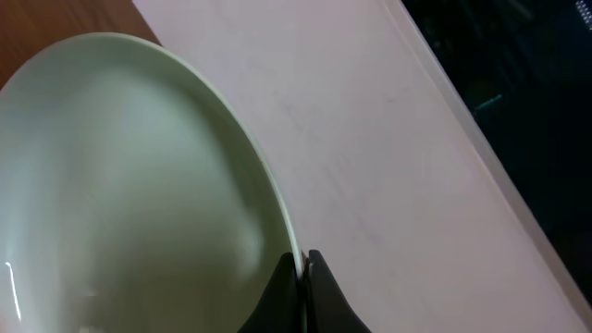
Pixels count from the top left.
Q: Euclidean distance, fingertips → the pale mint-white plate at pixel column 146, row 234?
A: The gap is 2.7 inches.
